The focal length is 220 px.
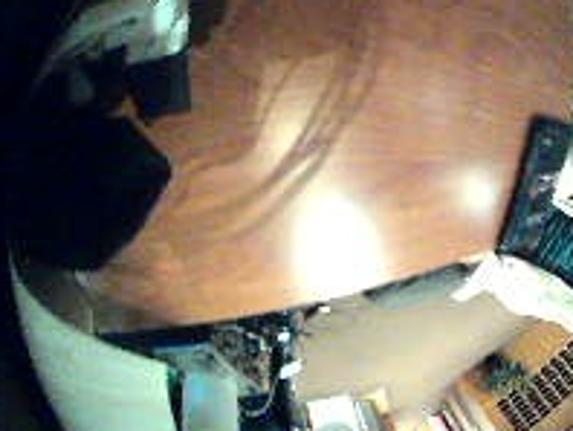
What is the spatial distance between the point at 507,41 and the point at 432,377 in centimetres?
390.1

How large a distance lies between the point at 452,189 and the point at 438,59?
0.099 metres

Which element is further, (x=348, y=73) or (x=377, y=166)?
(x=377, y=166)

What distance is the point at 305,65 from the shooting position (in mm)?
108

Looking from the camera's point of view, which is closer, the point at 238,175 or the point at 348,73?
the point at 348,73

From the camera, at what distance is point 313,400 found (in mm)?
2252

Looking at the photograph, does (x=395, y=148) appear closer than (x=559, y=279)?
Yes

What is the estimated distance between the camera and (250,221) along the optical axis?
6.06 inches

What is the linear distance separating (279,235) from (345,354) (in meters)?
1.966

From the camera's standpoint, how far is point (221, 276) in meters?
0.177

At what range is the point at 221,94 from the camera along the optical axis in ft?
0.388

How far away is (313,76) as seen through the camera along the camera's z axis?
0.110m

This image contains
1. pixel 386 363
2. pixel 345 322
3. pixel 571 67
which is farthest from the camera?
pixel 386 363

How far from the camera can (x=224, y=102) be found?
121mm

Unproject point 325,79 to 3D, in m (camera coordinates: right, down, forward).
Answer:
(0.015, -0.074, 0.110)

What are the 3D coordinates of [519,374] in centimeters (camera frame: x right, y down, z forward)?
(349.7, 293.0, 162.0)

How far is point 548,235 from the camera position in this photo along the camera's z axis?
0.276m

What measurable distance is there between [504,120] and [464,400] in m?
4.952

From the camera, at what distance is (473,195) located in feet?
0.440

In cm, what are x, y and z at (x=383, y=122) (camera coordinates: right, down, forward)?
(5.4, -5.8, 11.8)

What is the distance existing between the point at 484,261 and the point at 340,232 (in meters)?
0.481

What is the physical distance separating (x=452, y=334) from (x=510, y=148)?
2.575m

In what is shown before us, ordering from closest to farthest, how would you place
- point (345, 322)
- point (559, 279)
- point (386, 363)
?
point (559, 279), point (345, 322), point (386, 363)
